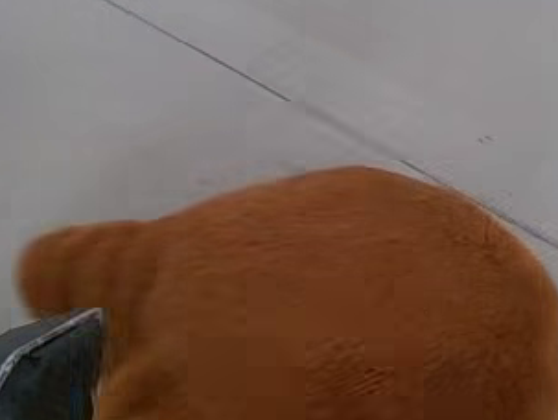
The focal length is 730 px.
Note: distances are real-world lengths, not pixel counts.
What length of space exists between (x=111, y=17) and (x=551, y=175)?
0.126 m

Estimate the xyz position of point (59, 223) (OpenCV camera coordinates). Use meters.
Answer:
(-0.049, 0.003, 0.164)

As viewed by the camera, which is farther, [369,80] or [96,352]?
[369,80]

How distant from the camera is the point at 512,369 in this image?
104 millimetres

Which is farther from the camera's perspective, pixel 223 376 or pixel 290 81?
pixel 290 81

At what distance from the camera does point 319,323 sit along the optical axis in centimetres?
10.9

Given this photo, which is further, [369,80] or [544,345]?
[369,80]

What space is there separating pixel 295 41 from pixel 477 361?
0.395 feet

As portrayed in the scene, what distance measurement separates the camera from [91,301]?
126 mm

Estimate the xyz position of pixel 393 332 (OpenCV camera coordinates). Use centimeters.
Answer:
(1.7, 1.8, 10.7)

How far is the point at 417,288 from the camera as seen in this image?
11.2 centimetres

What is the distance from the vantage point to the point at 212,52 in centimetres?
19.9

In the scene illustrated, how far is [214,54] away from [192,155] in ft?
0.117

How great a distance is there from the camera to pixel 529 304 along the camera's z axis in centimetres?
11.1

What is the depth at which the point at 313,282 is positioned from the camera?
4.50 inches

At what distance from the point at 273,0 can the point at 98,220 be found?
86 millimetres

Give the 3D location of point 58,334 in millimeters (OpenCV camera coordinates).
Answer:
(-26, 15, 87)

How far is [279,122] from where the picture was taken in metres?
0.185

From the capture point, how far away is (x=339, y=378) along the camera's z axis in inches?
4.04

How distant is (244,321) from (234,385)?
0.42 inches
